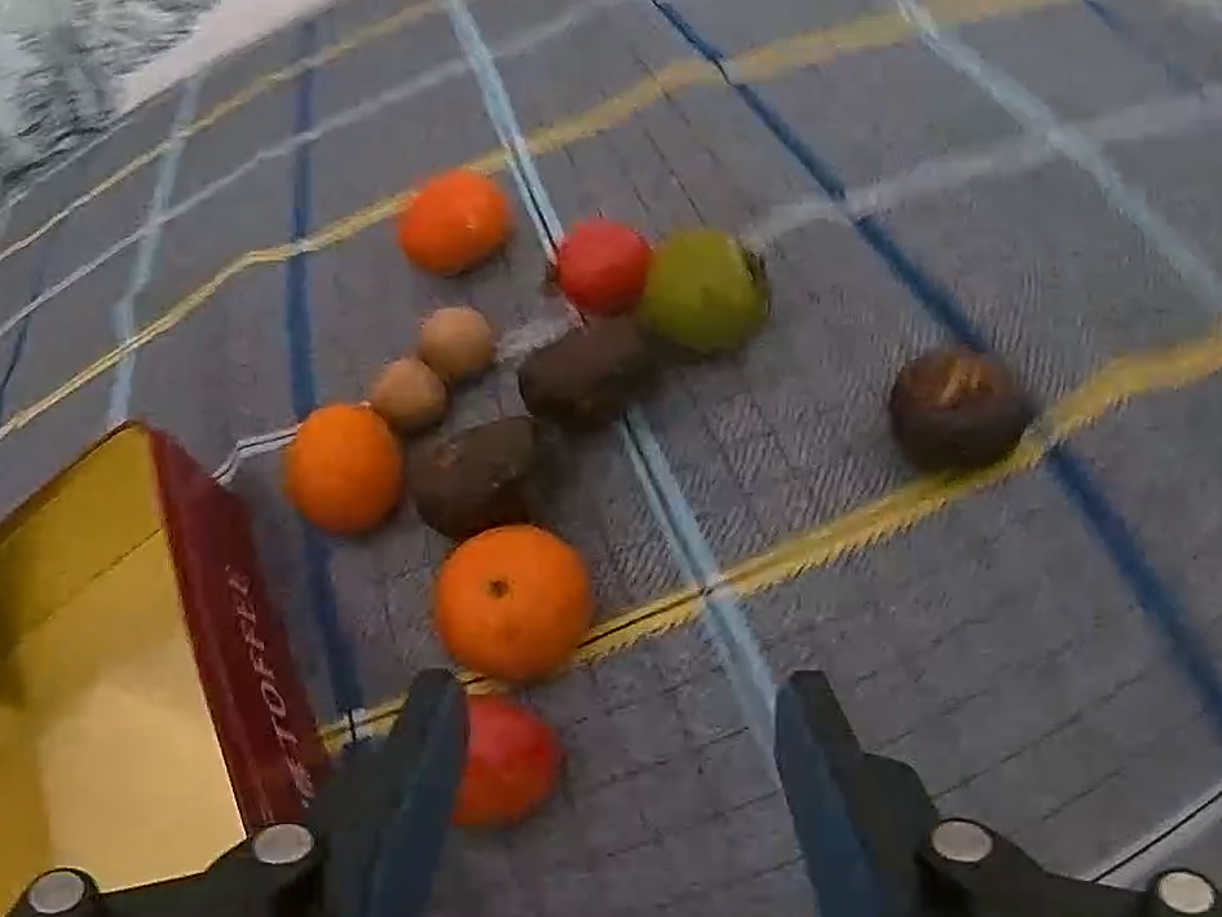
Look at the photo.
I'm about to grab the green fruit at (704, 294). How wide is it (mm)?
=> 35 mm
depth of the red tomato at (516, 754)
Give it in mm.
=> 167 mm
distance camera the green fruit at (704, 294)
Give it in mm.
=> 213 mm
